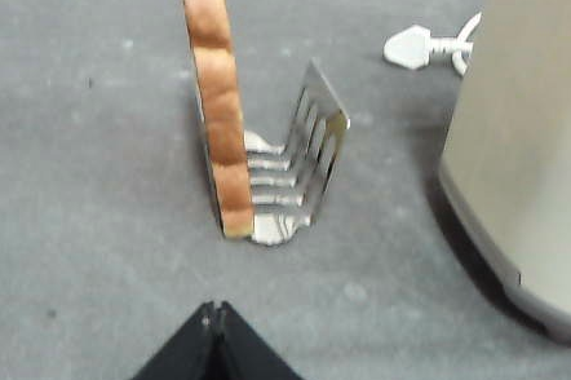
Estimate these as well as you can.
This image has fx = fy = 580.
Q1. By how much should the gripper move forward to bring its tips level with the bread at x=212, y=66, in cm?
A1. roughly 14.4 centimeters

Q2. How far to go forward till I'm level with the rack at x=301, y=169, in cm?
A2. roughly 23.4 centimeters

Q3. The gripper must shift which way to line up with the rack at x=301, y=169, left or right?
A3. right

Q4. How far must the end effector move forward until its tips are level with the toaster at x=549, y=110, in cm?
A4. roughly 10.9 centimeters

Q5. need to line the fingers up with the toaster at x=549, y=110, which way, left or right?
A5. right

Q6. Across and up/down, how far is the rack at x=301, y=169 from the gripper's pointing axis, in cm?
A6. right: 5.4 centimeters, then down: 3.7 centimeters

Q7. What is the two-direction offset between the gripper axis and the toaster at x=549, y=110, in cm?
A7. right: 12.8 centimeters, then up: 2.6 centimeters

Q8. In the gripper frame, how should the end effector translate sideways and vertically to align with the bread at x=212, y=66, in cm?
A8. left: 0.1 centimeters, then up: 3.8 centimeters

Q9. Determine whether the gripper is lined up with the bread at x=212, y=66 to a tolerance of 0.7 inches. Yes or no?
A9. no

